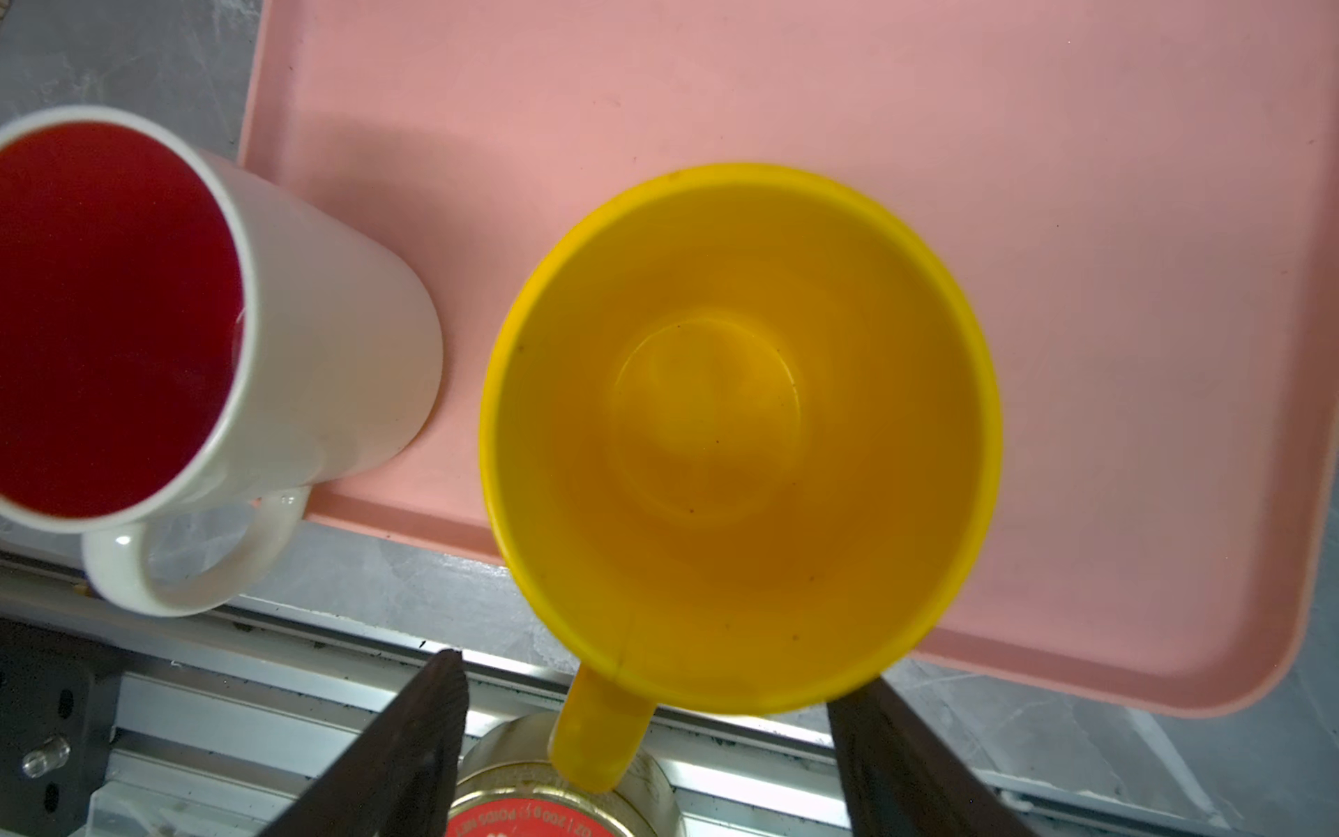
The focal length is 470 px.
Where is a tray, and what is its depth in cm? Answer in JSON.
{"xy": [1099, 146], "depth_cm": 16.3}
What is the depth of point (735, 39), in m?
0.17
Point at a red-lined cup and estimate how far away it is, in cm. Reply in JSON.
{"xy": [220, 356], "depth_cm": 16.9}
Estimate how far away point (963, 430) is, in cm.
7.6
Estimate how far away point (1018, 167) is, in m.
0.17
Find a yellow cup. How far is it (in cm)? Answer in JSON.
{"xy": [741, 420], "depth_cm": 15.8}
